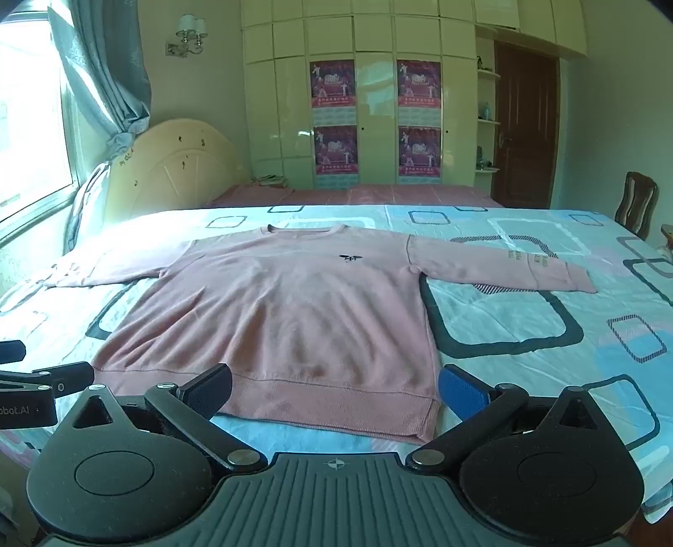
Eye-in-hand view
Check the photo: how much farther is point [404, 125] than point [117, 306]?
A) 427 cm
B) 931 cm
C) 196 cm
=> C
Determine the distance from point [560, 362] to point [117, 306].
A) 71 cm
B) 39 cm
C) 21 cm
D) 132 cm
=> A
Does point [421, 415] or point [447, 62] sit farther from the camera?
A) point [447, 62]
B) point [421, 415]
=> A
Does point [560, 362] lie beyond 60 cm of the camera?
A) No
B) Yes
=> A
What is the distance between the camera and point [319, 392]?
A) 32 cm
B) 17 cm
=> A
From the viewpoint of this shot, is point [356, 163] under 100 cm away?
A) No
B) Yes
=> A
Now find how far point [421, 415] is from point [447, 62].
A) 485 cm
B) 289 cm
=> B
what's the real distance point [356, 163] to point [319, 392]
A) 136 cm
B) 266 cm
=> B
